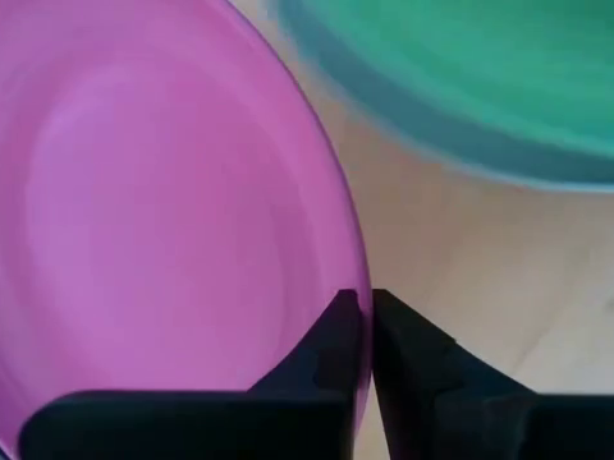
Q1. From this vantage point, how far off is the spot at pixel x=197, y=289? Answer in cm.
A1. 14.0 cm

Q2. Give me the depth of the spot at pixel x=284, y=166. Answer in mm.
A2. 118 mm

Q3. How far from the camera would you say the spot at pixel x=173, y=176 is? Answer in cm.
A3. 13.4 cm

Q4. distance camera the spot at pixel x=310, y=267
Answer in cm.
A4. 12.2 cm

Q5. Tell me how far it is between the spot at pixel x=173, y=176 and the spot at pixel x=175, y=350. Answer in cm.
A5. 6.1 cm

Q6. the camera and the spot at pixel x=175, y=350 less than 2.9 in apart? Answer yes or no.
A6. no

